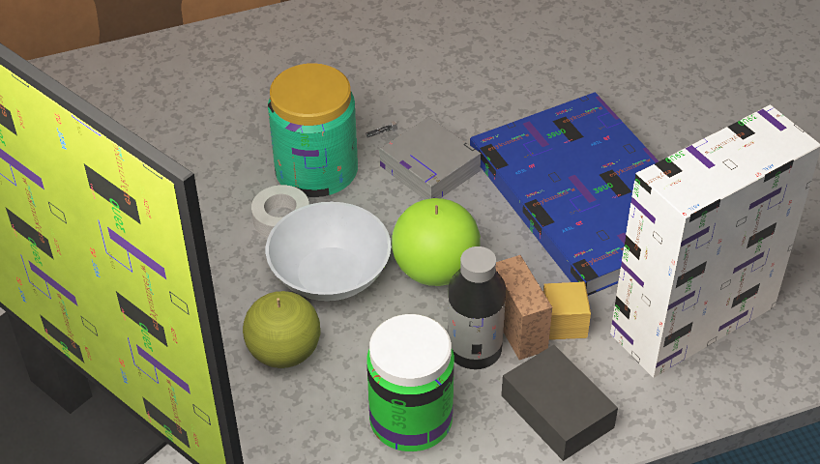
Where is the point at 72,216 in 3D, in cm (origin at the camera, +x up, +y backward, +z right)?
(1.0, -89.8, -22.0)

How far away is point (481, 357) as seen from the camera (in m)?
1.228

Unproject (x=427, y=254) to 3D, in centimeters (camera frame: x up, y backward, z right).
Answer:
(-2.1, -125.7, 1.6)

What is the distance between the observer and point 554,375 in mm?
1199

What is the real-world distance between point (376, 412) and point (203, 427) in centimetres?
23.1

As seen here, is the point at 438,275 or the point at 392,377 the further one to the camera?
the point at 438,275

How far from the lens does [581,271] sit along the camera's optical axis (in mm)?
1290

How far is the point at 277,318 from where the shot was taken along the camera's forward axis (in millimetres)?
1203

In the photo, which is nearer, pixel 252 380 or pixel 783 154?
pixel 783 154

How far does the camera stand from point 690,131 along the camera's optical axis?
4.764 feet

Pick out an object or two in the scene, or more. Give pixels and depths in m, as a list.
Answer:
- block (559, 402): 1.179 m
- jar (410, 382): 1.108 m

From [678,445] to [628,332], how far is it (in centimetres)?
11.3

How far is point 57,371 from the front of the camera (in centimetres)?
115.5

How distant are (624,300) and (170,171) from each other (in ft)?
1.861

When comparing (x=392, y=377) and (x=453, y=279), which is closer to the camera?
(x=392, y=377)

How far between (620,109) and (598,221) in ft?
0.632

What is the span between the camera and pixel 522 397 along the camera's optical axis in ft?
3.889

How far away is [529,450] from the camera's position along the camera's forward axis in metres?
1.182
